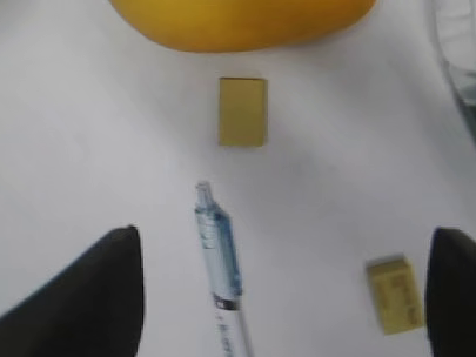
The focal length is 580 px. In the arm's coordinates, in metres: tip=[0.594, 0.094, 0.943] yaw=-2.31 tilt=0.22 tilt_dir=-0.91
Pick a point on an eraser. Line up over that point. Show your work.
Eraser: at (241, 94)
Spot straight below the gripper: (265, 134)
Gap right in the image ≈ -0.011 m
Gap up in the image ≈ 0.020 m
Image right, in the arm's axes = (cos(yaw), sin(yaw)) = (cos(-2.31), sin(-2.31)) = (-0.674, -0.739)
Image up, in the arm's axes = (-sin(yaw), cos(yaw)) = (0.739, -0.674)
Move = gap right * image right + gap up * image up = -0.011 * (-0.674, -0.739) + 0.020 * (0.739, -0.674) = (0.022, -0.005) m
New position = tip + move = (0.594, 0.094) + (0.022, -0.005) = (0.616, 0.089) m
Distance to move = sqrt(0.022^2 + (-0.005)^2) = 0.023 m
Already lined up (within 0.02 m)? 0.023 >= 0.02, so no
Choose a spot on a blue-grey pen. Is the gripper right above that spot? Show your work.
Blue-grey pen: at (215, 227)
Spot straight below the gripper: (265, 134)
Gap right in the image ≈ -0.024 m
Gap up in the image ≈ -0.046 m
Image right, in the arm's axes = (cos(yaw), sin(yaw)) = (cos(-2.31), sin(-2.31)) = (-0.674, -0.739)
Image up, in the arm's axes = (-sin(yaw), cos(yaw)) = (0.739, -0.674)
Move = gap right * image right + gap up * image up = -0.024 * (-0.674, -0.739) + (-0.046) * (0.739, -0.674) = (-0.018, 0.049) m
New position = tip + move = (0.594, 0.094) + (-0.018, 0.049) = (0.576, 0.143) m
Distance to move = sqrt((-0.018)^2 + 0.049^2) = 0.052 m
Lined up (within 0.02 m)? 0.052 >= 0.02, so no
